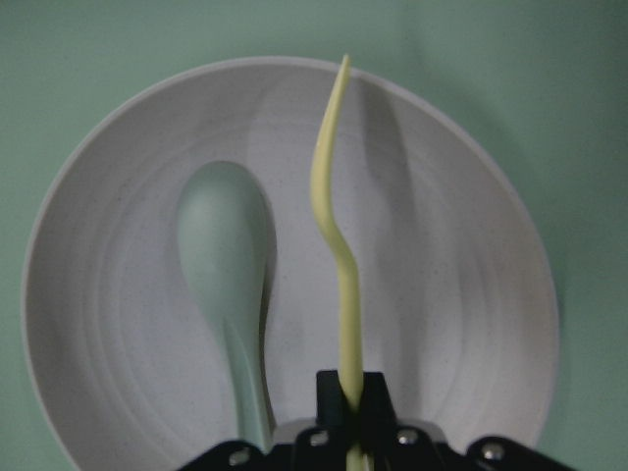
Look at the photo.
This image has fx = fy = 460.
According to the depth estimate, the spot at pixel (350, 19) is 17.2 cm from the camera.
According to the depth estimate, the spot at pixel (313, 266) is 18.2 cm from the camera.
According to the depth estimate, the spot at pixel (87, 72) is 18.8 cm from the camera.
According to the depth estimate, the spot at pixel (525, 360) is 16.1 cm from the camera.
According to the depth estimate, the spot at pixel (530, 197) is 17.2 cm from the camera.
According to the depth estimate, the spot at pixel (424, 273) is 17.6 cm from the camera.
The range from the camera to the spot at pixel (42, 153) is 19.6 cm.
